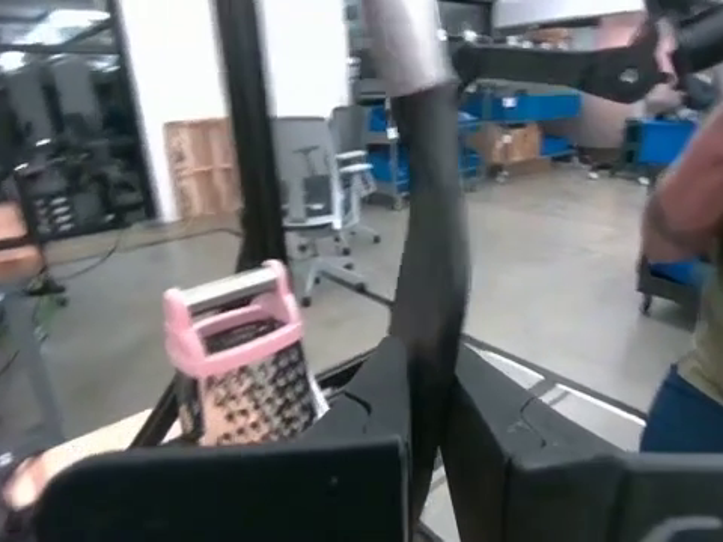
Seen from the camera, point <591, 383> lies at a depth of 2.21 meters.
Relative to the camera, point <148, 402> sits at a depth of 2.28 meters.
Of point <57, 312> and point <506, 131>, the camera is closer to point <57, 312>.
From the viewpoint of this photo, point <190, 243> is 4.68 meters away.
Measured from the camera, point <39, 70> is 4.45 meters away.
Relative to the camera, point <570, 377> sits at a depth of 2.27 meters.
Point <57, 312> lies at a distance from point <570, 377> of about 3.21 meters.
